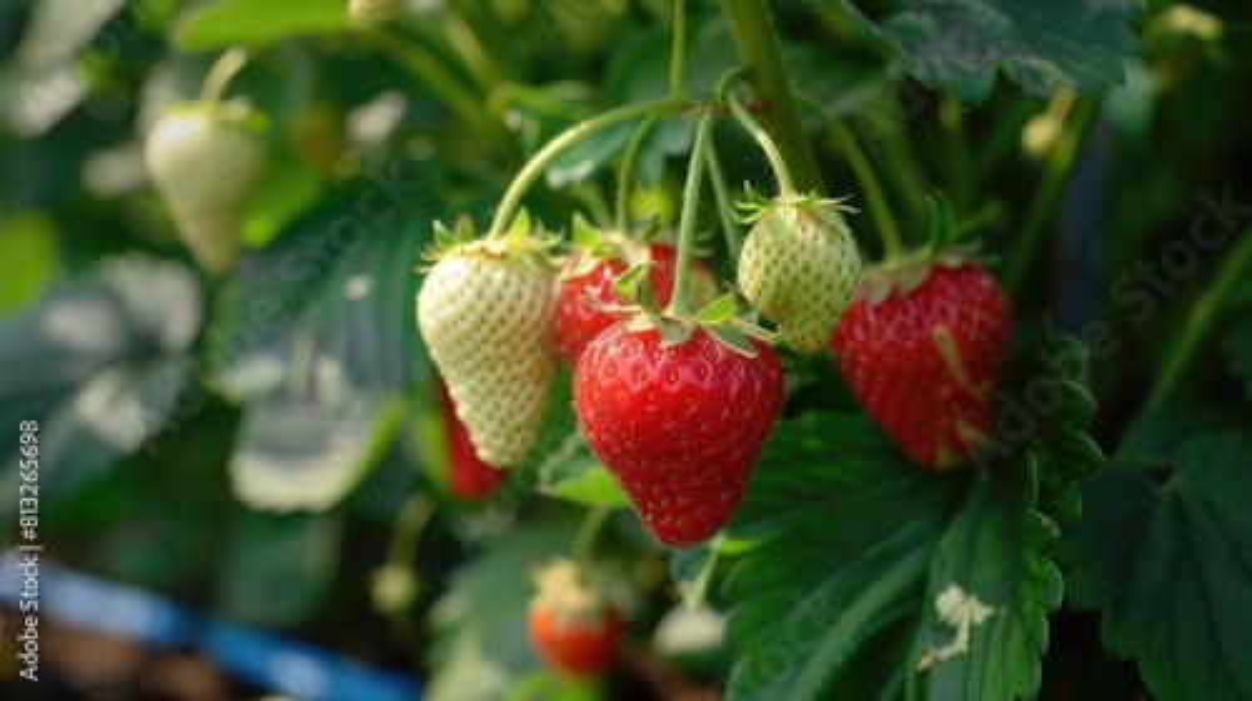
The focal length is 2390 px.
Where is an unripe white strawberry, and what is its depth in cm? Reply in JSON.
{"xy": [492, 336], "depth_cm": 39.6}
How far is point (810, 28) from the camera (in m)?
0.495
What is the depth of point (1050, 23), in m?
0.401
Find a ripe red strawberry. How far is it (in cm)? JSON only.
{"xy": [677, 424], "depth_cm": 36.5}
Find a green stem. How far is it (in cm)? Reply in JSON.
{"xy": [689, 216], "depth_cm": 36.3}
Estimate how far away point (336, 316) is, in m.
0.506
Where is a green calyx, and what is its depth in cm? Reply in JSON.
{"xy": [682, 324], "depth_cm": 36.5}
